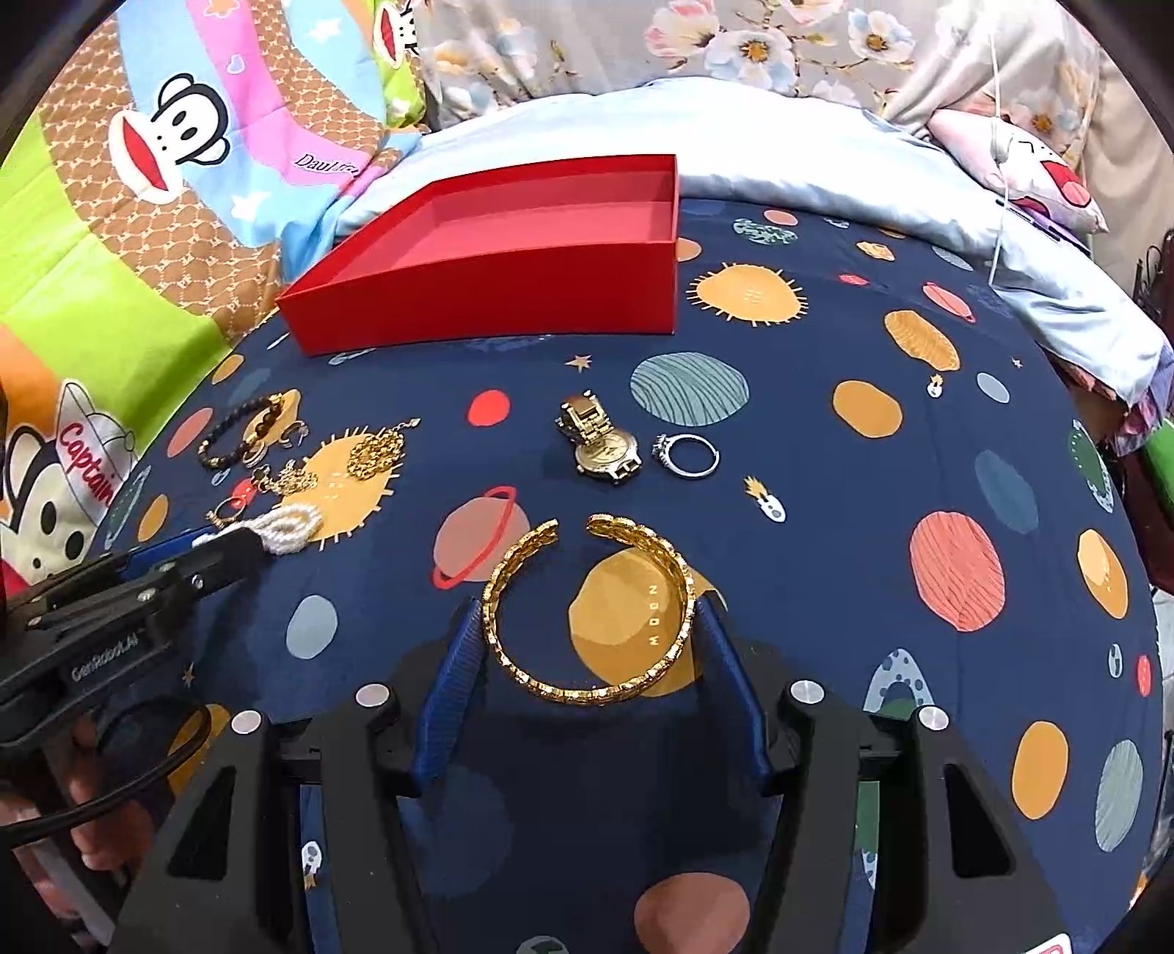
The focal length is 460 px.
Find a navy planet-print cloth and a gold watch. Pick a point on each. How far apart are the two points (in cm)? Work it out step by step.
Navy planet-print cloth: at (954, 440), depth ≈ 15.5 cm
Gold watch: at (597, 444), depth ≈ 16.6 cm
Difference across the image ≈ 16.1 cm
Depth difference = 16.6 − 15.5 = 1.1 cm
Total distance = √(difference across the image² + depth difference²) = √(16.1² + 1.1²) = 16.1 cm
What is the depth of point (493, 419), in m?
0.190
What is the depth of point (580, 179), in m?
0.341
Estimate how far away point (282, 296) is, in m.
0.215
